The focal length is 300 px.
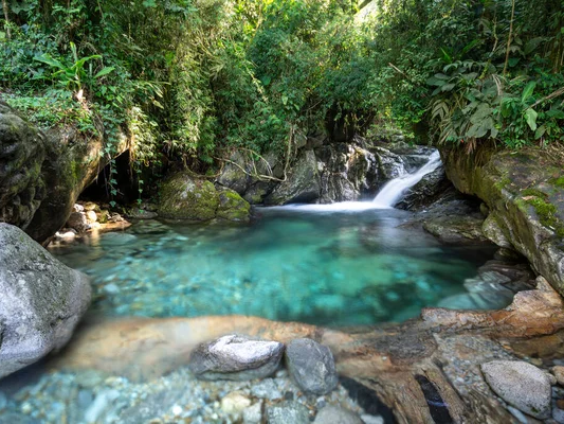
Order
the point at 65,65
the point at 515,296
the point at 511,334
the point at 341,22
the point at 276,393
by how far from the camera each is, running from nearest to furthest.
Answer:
the point at 276,393 → the point at 511,334 → the point at 515,296 → the point at 65,65 → the point at 341,22

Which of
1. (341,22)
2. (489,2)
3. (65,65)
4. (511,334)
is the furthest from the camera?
(341,22)

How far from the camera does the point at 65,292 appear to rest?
3.07m

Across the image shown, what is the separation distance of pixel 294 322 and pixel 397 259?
103 inches

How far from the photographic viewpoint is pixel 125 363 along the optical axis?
8.27 feet

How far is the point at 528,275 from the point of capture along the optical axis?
4212 millimetres

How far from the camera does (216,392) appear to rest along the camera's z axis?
7.47 feet

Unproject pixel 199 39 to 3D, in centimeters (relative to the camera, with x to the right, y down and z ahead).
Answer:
(-186, -387, 683)

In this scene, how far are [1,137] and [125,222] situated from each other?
3943 mm

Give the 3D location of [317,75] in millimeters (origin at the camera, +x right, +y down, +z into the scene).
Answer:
(1034, -3932, 8822)

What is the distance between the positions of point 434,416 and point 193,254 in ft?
13.2

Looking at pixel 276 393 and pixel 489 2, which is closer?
pixel 276 393

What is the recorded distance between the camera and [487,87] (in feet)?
17.1

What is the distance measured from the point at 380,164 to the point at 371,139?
69.1 inches

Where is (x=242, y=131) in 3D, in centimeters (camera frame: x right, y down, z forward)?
(-109, -223, 846)

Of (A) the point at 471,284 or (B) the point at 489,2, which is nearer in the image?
(A) the point at 471,284

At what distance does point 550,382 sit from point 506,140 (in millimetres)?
3901

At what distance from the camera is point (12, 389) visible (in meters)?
2.18

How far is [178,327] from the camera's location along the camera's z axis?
3.10 metres

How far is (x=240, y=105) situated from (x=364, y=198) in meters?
4.95

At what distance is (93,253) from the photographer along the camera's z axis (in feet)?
15.7

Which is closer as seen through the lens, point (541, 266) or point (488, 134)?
point (541, 266)

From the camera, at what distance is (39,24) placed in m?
4.70
